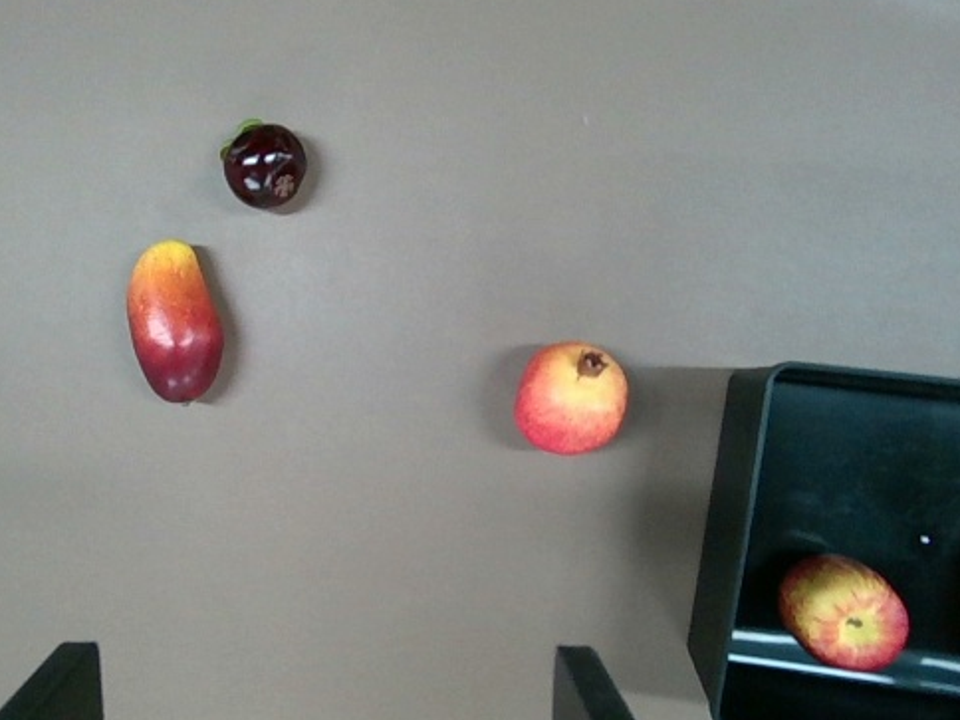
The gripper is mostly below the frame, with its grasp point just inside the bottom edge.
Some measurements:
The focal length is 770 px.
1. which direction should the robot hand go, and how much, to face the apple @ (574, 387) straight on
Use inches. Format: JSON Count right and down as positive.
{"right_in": 6, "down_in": -1}
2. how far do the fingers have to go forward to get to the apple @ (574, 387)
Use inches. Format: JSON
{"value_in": 14}
